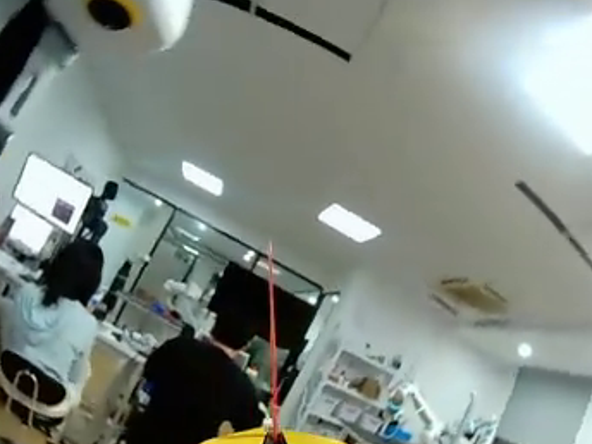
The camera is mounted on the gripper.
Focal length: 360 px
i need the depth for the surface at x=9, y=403 Around 37.2 inches.
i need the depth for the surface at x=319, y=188 Around 141.2 inches.
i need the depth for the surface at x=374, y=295 Around 195.1 inches.
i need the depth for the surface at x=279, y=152 Around 129.4 inches.
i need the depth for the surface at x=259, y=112 Around 111.8 inches.
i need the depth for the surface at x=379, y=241 Around 157.0 inches.
